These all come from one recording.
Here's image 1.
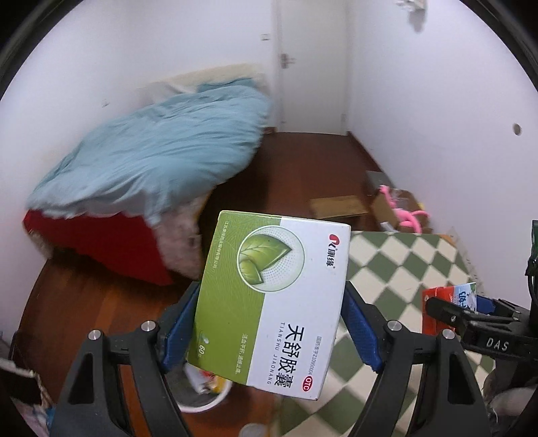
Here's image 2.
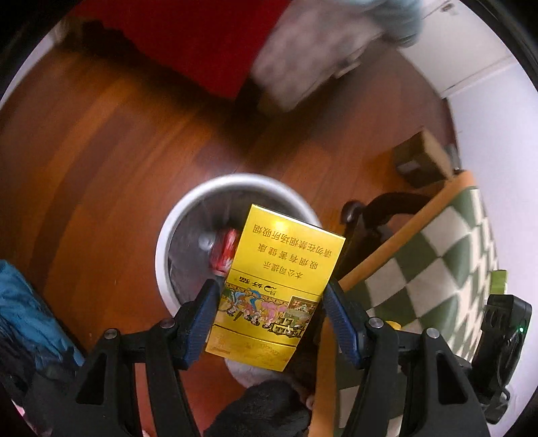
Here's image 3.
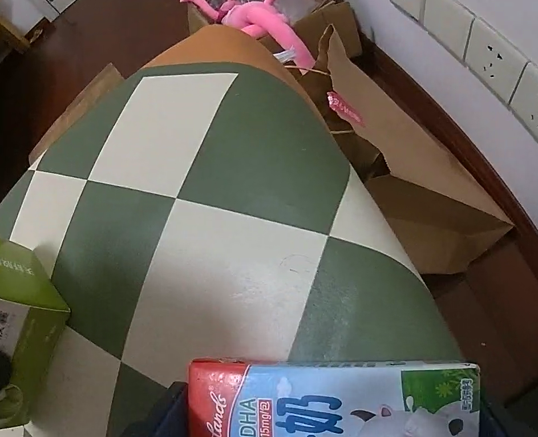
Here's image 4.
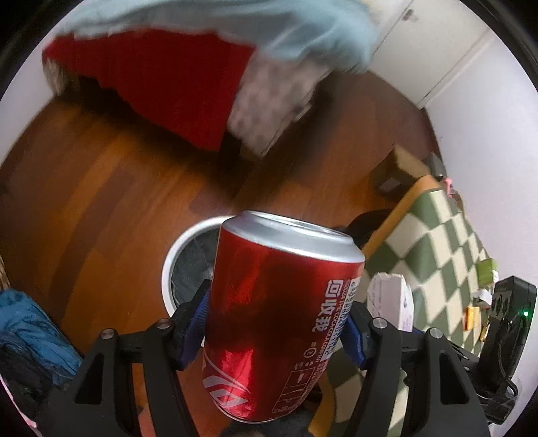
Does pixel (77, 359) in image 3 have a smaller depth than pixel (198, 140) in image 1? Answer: Yes.
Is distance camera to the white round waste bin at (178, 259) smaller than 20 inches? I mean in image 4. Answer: Yes.
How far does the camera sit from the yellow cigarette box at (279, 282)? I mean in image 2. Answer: 3.9 inches.
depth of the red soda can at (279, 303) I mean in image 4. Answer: 2.7 inches.
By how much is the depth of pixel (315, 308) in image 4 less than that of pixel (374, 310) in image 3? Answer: 1.7 inches.
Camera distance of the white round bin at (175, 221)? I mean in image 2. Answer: 9.2 inches.
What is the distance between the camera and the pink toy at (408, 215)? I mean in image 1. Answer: 34.7 inches.
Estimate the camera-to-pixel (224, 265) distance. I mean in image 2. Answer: 17.1 inches.
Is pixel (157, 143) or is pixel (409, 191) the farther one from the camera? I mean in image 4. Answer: Pixel (157, 143).
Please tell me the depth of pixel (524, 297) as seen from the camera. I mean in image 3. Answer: 16.8 inches.
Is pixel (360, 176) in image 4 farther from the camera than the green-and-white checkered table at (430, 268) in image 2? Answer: Yes.
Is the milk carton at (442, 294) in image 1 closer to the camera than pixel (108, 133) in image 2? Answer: Yes.
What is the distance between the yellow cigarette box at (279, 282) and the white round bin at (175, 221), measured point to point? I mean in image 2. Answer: 7.2 inches.
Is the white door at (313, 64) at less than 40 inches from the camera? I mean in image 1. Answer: No.
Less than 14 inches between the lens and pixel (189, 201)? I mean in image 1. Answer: No.
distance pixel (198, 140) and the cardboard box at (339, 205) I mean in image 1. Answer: 28.1 inches.
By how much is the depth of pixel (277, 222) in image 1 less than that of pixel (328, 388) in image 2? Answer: 6.1 inches.
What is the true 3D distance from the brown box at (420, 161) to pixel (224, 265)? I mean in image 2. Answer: 32.4 inches.
